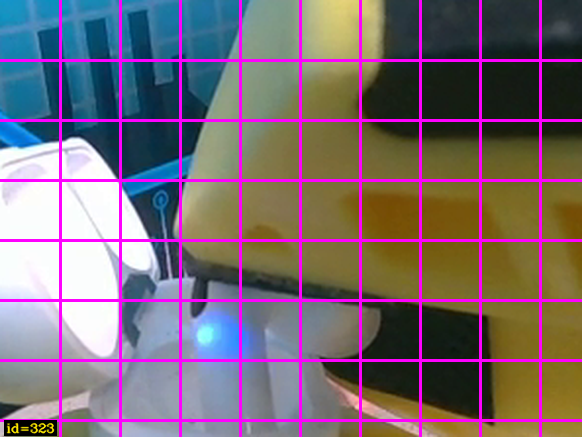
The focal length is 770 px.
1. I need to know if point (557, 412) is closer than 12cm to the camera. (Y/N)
Y
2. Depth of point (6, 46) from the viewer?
54.0cm
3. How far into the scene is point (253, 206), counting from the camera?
5.0cm
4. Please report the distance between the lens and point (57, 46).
57.2cm
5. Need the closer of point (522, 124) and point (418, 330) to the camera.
point (522, 124)
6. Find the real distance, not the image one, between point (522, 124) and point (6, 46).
56.5cm
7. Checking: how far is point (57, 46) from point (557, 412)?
56.3cm
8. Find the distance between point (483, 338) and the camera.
7.6cm
